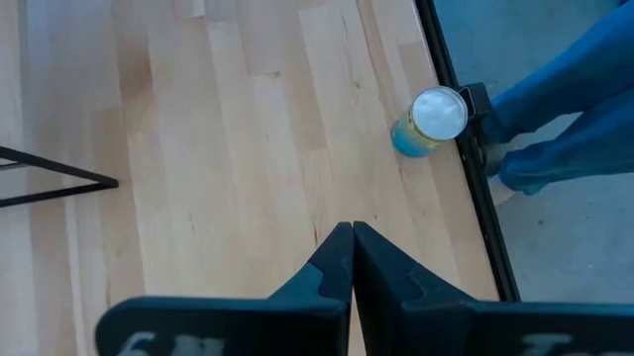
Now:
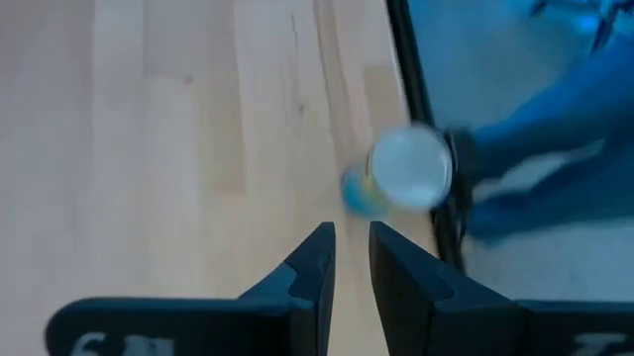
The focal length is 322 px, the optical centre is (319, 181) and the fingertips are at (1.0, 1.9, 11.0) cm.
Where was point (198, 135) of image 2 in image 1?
[289, 113]
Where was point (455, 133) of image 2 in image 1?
[471, 88]
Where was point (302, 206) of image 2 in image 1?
[365, 155]
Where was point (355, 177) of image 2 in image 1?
[400, 127]
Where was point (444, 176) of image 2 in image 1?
[463, 117]
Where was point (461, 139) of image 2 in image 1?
[477, 92]
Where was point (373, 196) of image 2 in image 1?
[415, 139]
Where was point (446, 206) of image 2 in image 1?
[470, 143]
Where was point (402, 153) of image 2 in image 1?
[432, 107]
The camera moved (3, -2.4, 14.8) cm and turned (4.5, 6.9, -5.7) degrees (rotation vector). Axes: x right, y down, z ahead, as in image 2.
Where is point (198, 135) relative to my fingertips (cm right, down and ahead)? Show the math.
Match in image 1: (289, 113)
Lens distortion: small
Corrected for the turn = (289, 113) rotated by (-4.5, -6.9, 5.7) degrees = (256, 134)
Parallax in x = 256 - 198 = 58 px
Pixels from centre = 256 - 319 = -63 px
Depth = (focal length * move right - pixels from centre * move ahead) / parallax = (322 * 3 - (-63) * 14.8) / 58 = (966 - (-932.4)) / 58 = 1898.4 / 58 = 32.7 cm
Right of the camera = (x - centre x) * depth / focal length = (198 - 319) * 32.7 / 322 = -12.3 cm
Down from the camera = (y - centre y) * depth / focal length = (135 - 181) * 32.7 / 322 = -4.7 cm
From the fingertips = (right, down, depth) - fingertips = (-12.3, -4.7, 32.7) - (1.0, 1.9, 11.0) = (-13.3, -6.6, 21.7) cm
Would closing now pinch that exact spot? no
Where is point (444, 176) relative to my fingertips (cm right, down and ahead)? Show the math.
Match in image 1: (463, 117)
Lens distortion: small, but there's too little parallax to triangulate reliably
Depth by eye ≈ 25.0 cm
Right of the camera = (x - centre x) * depth / focal length = (444 - 319) * 25.0 / 322 = 9.7 cm
Down from the camera = (y - centre y) * depth / focal length = (176 - 181) * 25.0 / 322 = -0.4 cm
From the fingertips = (right, down, depth) - fingertips = (9.7, -0.4, 25.0) - (1.0, 1.9, 11.0) = (8.7, -2.3, 14.0) cm
Would closing now pinch that exact spot? no
